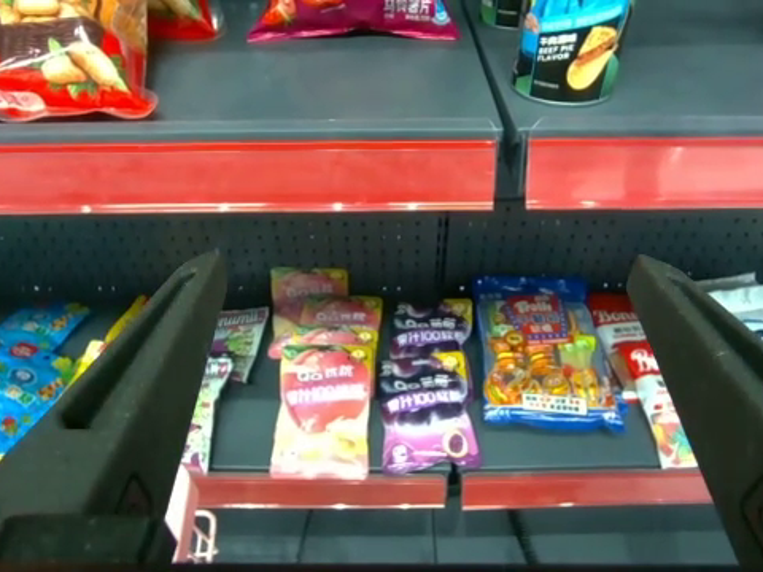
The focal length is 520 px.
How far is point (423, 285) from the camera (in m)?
0.780
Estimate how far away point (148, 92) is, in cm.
31.7
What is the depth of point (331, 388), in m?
0.630
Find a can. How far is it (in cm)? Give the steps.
Location: (574, 29)
Opposite edges: (521, 38), (619, 57)
Size in the image = √((619 - 521)² + (57 - 38)²) = 100 px
Actual size ≈ 5.9 cm
Depth = focal length · actual size / size in the image = 520 · 5.9 / 100 = 30.7 cm
